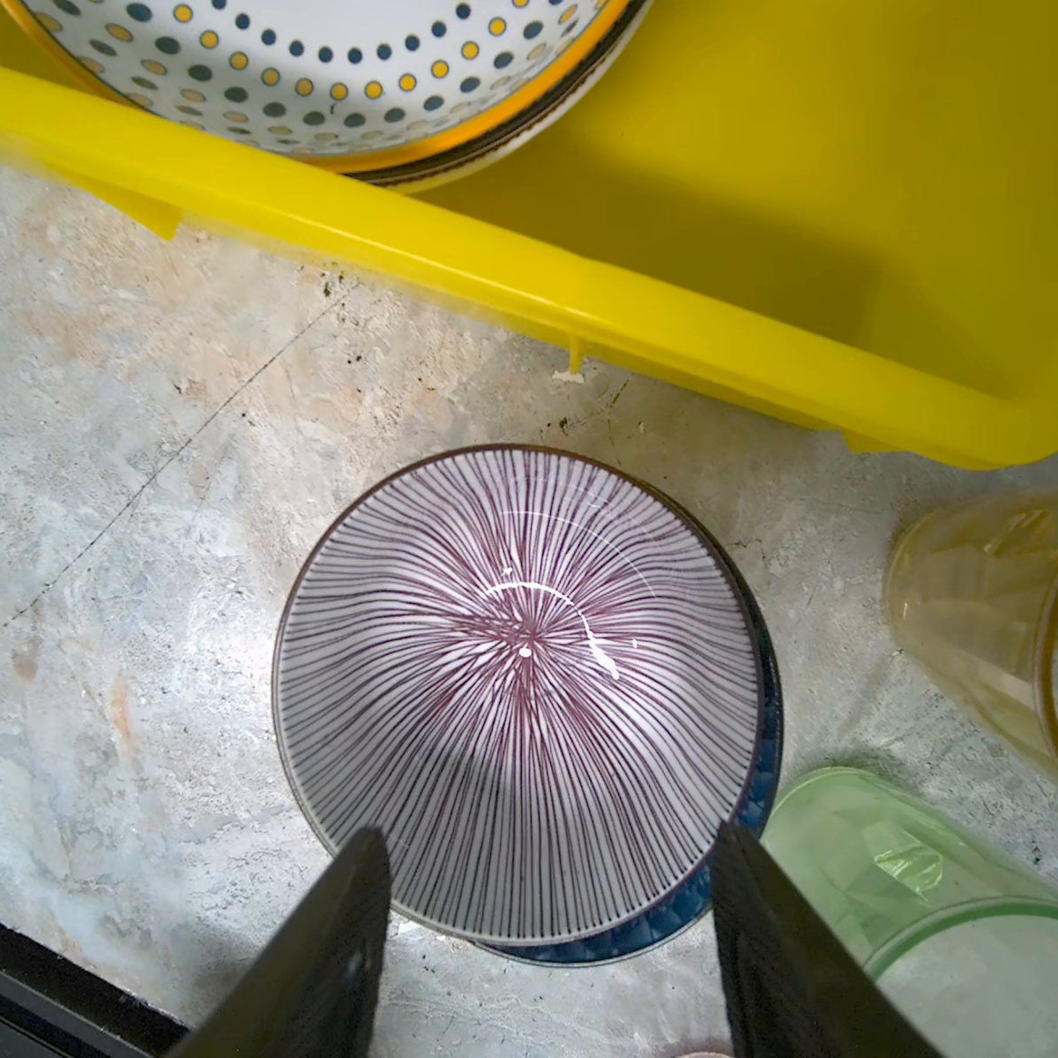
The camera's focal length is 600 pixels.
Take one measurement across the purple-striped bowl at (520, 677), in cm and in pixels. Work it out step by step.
Actual size ~ 12.0 cm
Edges: (288, 595), (772, 810)
Size in the image = sqrt((772 - 288)**2 + (810 - 595)**2) = 530 px
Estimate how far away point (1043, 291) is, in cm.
12.7
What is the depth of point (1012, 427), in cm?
12.0
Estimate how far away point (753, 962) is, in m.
0.077
